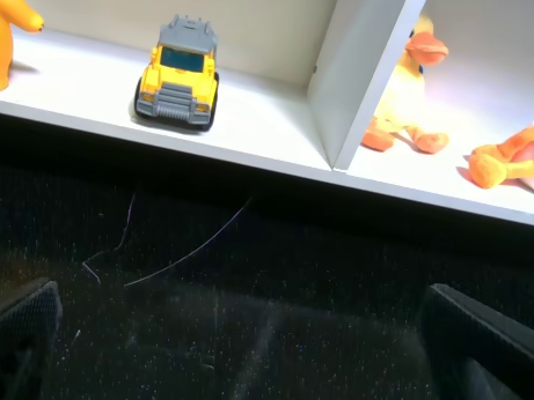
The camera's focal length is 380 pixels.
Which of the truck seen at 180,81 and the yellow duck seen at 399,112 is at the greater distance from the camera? yellow duck
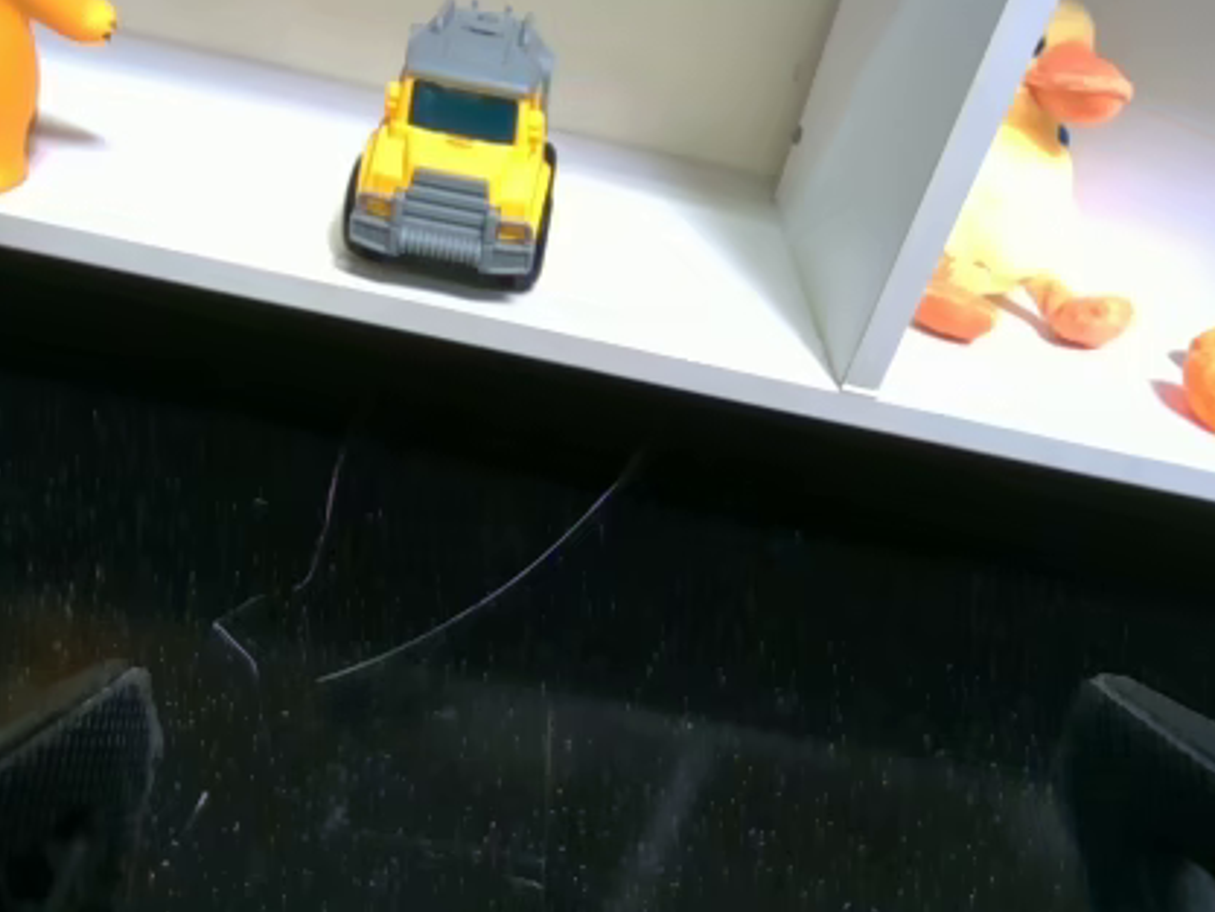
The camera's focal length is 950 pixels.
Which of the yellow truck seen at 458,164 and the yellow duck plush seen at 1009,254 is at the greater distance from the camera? yellow duck plush
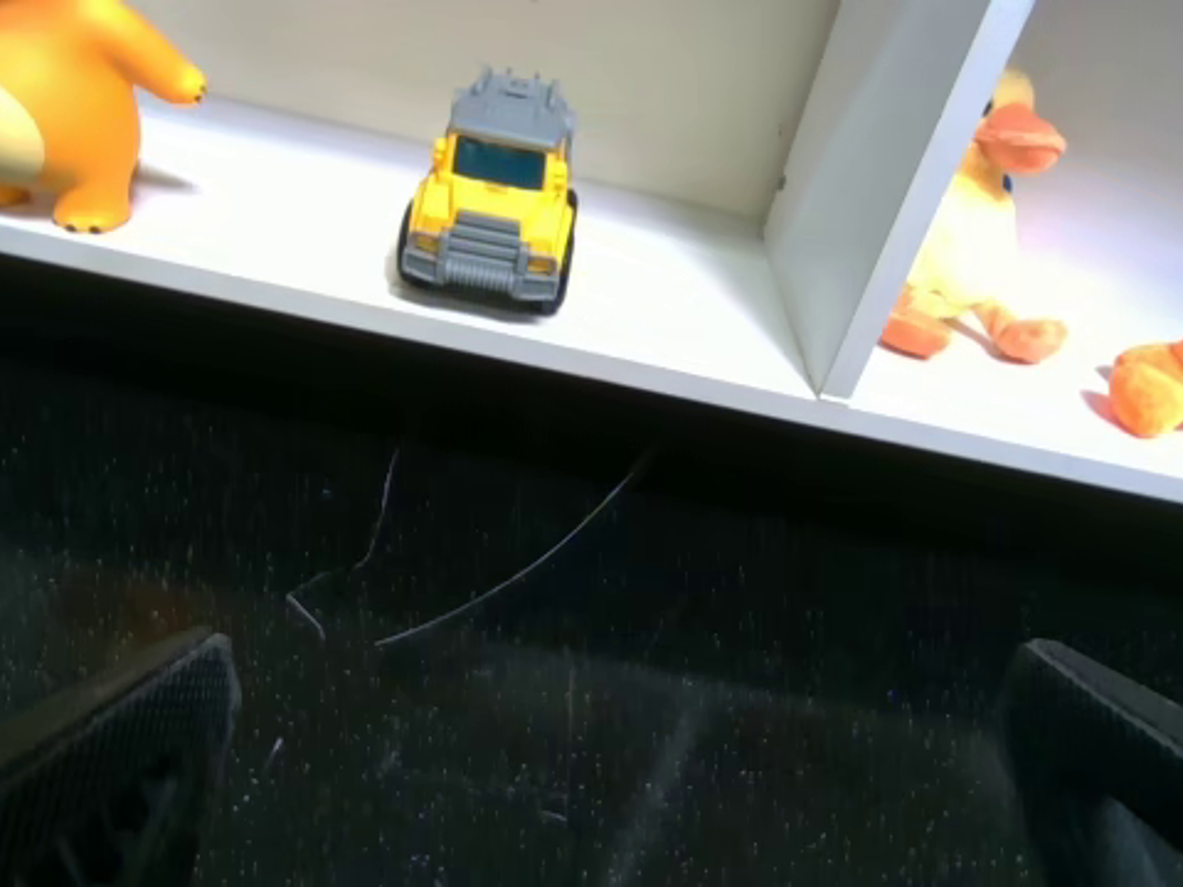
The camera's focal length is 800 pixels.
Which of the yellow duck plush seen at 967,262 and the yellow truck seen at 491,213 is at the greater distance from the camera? yellow duck plush
